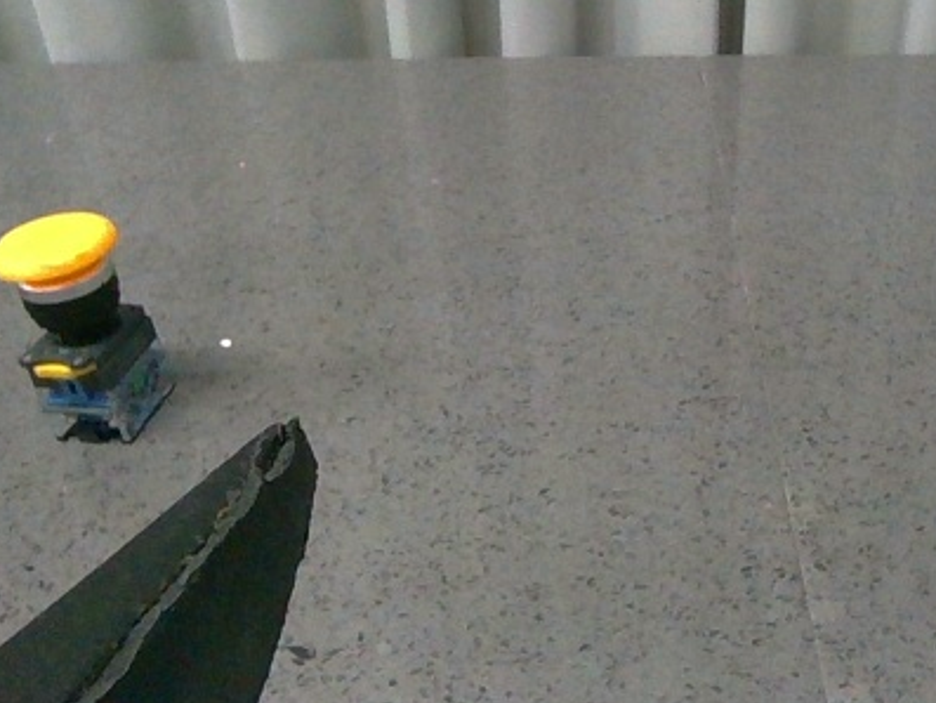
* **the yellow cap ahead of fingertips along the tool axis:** 7 inches
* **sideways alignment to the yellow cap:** 7 inches to the left
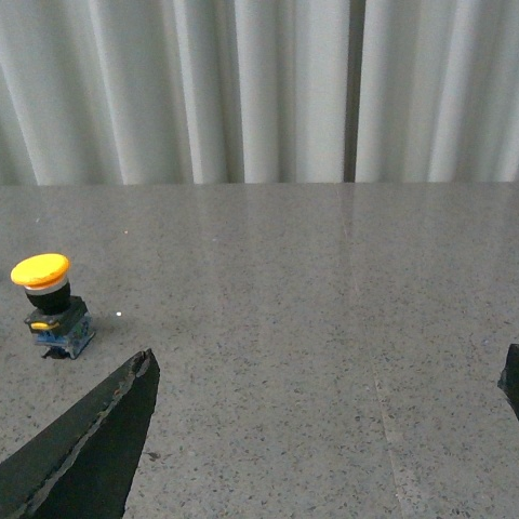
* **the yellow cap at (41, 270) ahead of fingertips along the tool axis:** 7 inches
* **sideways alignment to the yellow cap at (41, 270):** 7 inches to the left
